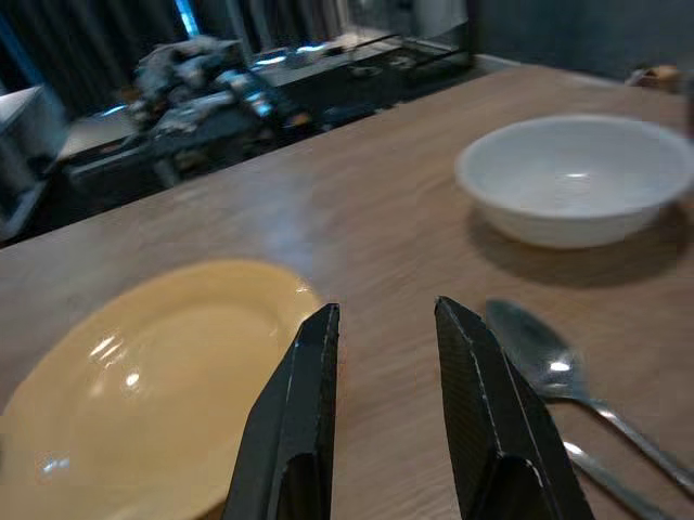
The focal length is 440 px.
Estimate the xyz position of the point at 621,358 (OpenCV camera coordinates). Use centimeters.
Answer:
(14.6, 5.5, 24.1)

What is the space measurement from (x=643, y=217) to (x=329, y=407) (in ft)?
0.853

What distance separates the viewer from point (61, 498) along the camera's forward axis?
0.230 metres

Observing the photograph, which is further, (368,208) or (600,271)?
(368,208)

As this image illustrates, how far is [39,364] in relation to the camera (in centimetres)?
30.5

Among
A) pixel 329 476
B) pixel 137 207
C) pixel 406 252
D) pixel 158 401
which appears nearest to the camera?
pixel 329 476

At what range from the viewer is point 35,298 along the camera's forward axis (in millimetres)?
419

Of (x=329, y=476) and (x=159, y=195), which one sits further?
(x=159, y=195)

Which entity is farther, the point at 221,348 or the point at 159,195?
the point at 159,195

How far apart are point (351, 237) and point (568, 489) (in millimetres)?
332

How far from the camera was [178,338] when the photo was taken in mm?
319

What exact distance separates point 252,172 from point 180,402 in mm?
336

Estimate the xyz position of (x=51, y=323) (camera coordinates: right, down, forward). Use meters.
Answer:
(-0.254, 0.056, 0.376)

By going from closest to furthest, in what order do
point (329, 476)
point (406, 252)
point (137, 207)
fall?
point (329, 476), point (406, 252), point (137, 207)

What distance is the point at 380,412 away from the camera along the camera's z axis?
0.806ft

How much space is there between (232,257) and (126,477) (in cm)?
20.4

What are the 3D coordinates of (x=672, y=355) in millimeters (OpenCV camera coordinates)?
(170, 52, 237)

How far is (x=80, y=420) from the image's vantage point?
0.272m

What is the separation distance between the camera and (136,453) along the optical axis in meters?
0.250

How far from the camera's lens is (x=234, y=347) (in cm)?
30.1

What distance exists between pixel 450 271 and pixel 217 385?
0.178m

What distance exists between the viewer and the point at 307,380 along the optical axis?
77 mm

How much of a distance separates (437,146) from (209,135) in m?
1.101
